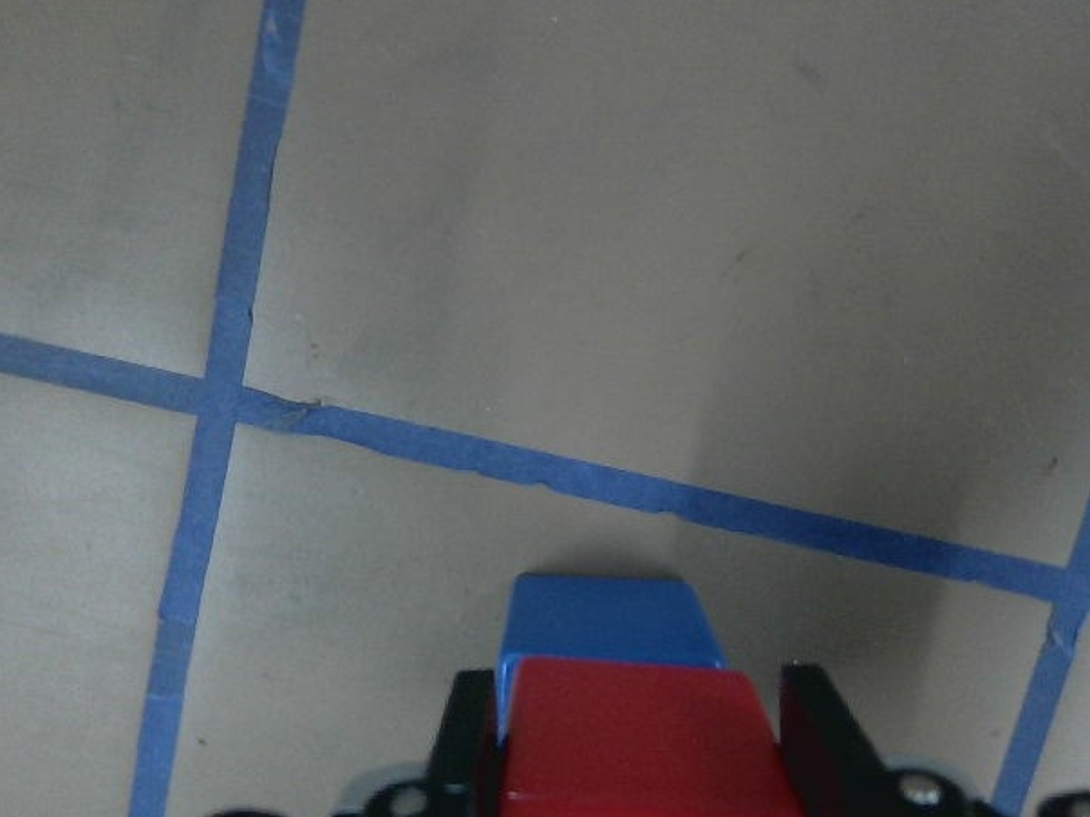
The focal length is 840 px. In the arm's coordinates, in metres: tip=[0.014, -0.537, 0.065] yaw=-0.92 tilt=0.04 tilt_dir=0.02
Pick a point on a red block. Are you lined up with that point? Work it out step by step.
Red block: at (626, 752)
Spot straight below the gripper: (636, 713)
Error right in the image ≈ -0.004 m
Error up in the image ≈ 0.000 m
Image right, in the arm's axes = (cos(yaw), sin(yaw)) = (cos(-0.92), sin(-0.92)) = (0.606, -0.796)
Image up, in the arm's axes = (-sin(yaw), cos(yaw)) = (0.796, 0.606)
Move = error right · image right + error up · image up = -0.004 · (0.606, -0.796) + 0.000 · (0.796, 0.606) = (-0.002, 0.003) m
Target = tip + move = (0.014, -0.537) + (-0.002, 0.003) = (0.012, -0.534) m
Distance to move = √((-0.002)² + 0.003²) = 0.004 m
Lined up (within 0.02 m)? 0.004 < 0.02, so yes
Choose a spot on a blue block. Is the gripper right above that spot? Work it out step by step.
Blue block: at (561, 617)
Spot straight below the gripper: (636, 713)
Error right in the image ≈ -0.014 m
Error up in the image ≈ 0.006 m
Image right, in the arm's axes = (cos(yaw), sin(yaw)) = (cos(-0.92), sin(-0.92)) = (0.606, -0.796)
Image up, in the arm's axes = (-sin(yaw), cos(yaw)) = (0.796, 0.606)
Move = error right · image right + error up · image up = -0.014 · (0.606, -0.796) + 0.006 · (0.796, 0.606) = (-0.004, 0.015) m
Target = tip + move = (0.014, -0.537) + (-0.004, 0.015) = (0.010, -0.522) m
Distance to move = √((-0.004)² + 0.015²) = 0.016 m
Lined up (within 0.02 m)? 0.016 < 0.02, so yes
